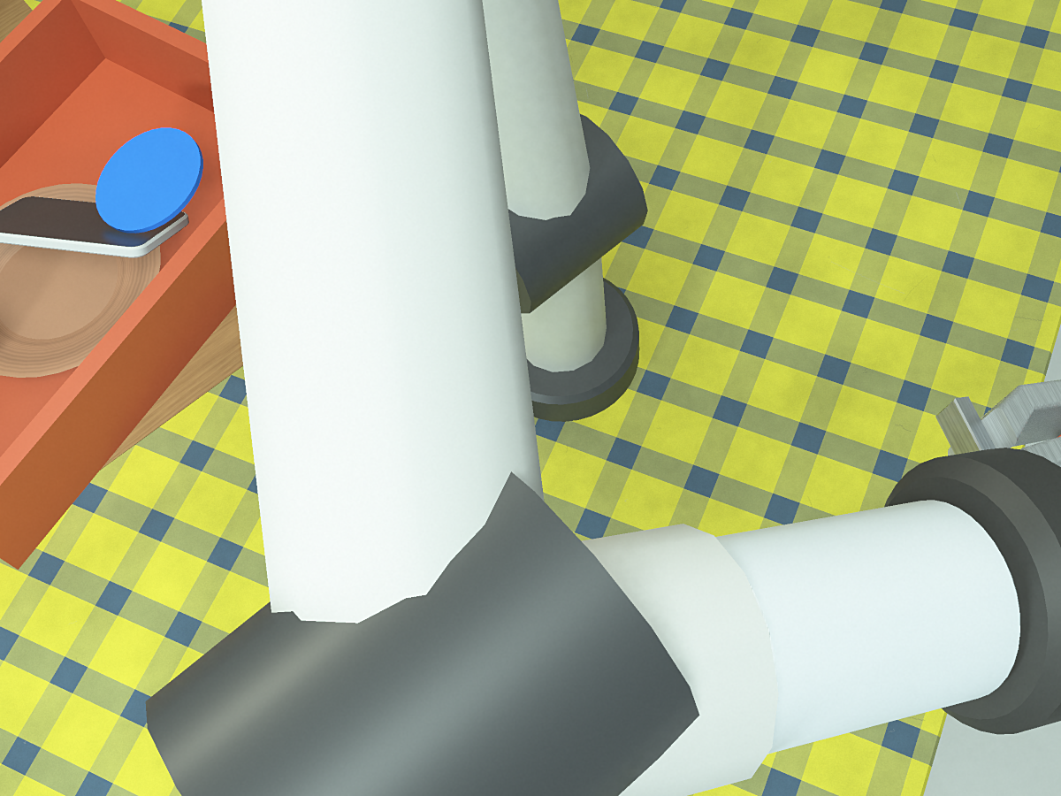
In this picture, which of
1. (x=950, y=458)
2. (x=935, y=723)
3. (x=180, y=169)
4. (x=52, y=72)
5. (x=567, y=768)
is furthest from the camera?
(x=52, y=72)

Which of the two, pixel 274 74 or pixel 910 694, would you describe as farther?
pixel 910 694

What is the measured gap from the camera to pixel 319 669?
228 millimetres

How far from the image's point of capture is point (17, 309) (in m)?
0.89

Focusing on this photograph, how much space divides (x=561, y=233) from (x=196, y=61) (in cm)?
40.1

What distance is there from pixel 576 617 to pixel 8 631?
2.193ft

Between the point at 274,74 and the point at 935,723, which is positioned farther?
the point at 935,723

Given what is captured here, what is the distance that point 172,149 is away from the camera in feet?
2.83

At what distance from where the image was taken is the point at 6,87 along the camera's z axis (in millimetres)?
924

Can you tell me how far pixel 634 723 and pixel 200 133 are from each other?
2.678 feet

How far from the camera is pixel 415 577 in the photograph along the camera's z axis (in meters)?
0.23

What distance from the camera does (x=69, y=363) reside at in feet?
2.80

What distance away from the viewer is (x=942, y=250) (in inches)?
33.39

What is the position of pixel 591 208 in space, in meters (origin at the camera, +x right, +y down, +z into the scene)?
(0.033, -0.103, 0.652)

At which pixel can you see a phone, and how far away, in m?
(77, 228), 0.858 m

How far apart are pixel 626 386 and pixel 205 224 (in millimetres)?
309

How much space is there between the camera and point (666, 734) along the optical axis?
24.7cm

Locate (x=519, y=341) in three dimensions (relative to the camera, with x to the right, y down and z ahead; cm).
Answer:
(-0.2, -1.2, 25.9)
